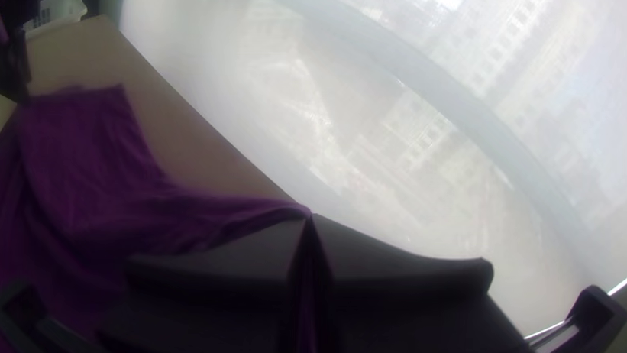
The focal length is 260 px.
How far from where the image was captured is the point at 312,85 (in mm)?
530

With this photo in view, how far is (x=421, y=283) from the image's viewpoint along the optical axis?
0.039 m

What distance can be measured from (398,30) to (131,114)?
0.466 m

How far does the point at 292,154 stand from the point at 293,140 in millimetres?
40

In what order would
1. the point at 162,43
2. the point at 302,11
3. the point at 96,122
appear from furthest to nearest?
the point at 162,43, the point at 302,11, the point at 96,122

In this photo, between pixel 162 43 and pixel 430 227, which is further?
pixel 162 43

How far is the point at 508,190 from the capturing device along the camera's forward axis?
1.394ft

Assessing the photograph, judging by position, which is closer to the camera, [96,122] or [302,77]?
[96,122]

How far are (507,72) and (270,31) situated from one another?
1.616 feet

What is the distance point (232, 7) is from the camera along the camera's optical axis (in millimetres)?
517

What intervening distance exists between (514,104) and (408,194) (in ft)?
0.965

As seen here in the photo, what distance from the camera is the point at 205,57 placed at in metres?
0.627

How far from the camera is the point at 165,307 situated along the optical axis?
0.036 metres

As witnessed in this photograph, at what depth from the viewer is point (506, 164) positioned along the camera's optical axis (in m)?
0.408

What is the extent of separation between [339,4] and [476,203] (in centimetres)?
48.8

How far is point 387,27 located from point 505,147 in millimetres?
318

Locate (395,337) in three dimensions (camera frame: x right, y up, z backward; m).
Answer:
(0.013, -0.026, -0.035)

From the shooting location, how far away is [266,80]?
0.578 metres

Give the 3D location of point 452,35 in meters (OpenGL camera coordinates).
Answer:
(0.245, 0.239, -0.362)

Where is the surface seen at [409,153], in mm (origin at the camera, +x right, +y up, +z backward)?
(194, 43, -503)

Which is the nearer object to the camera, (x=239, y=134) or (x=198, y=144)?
(x=198, y=144)

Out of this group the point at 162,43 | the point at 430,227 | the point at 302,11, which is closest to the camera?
the point at 302,11

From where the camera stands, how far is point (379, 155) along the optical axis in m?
0.535
